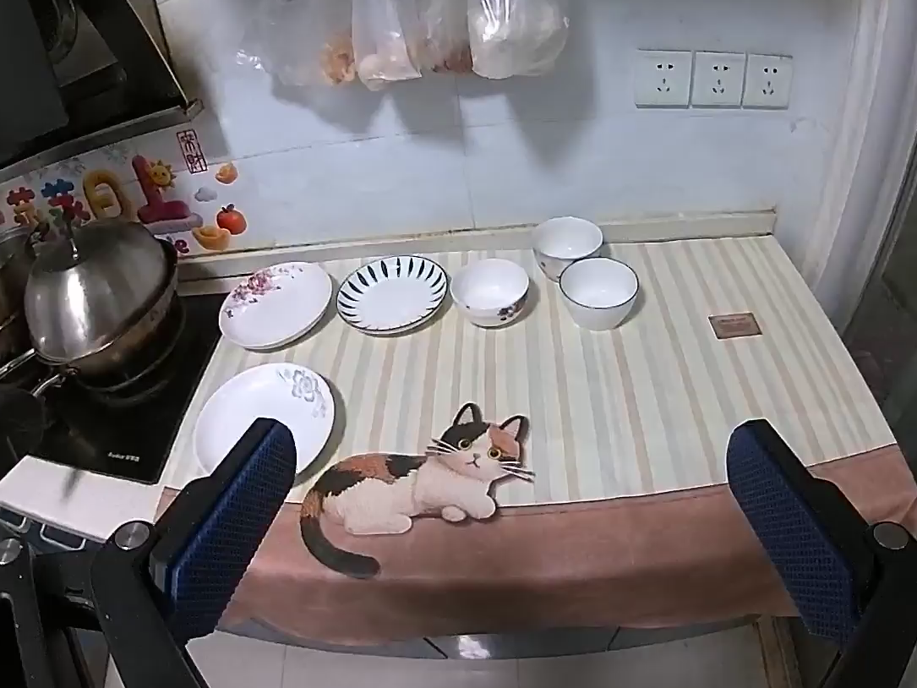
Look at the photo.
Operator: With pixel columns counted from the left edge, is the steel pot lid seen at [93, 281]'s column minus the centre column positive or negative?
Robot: Negative.
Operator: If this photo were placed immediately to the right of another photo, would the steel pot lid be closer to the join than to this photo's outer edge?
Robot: Yes.
